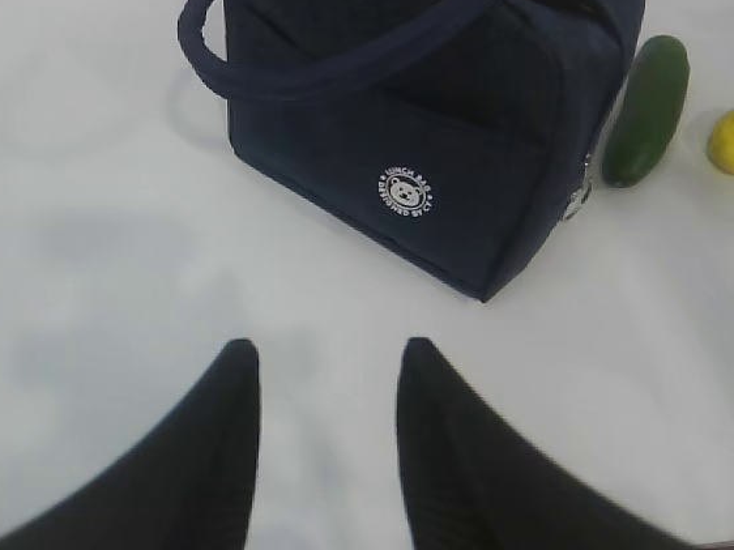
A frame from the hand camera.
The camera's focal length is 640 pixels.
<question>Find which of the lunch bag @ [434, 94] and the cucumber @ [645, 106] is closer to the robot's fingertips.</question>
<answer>The jaws are nearer to one of the lunch bag @ [434, 94] and the cucumber @ [645, 106], namely the lunch bag.</answer>
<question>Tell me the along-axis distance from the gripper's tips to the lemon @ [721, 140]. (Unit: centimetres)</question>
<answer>Ignoring sideways offset, the lemon @ [721, 140] is ahead of the fingertips along the tool axis by 33.4 cm.</answer>
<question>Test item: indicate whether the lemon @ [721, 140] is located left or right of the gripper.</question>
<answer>To center on the lemon @ [721, 140], the arm must translate right.</answer>
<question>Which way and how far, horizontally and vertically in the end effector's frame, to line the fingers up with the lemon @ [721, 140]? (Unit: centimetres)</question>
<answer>To line the gripper up with the lemon @ [721, 140] in its own frame, it should move 27.3 cm right and 3.9 cm down.</answer>
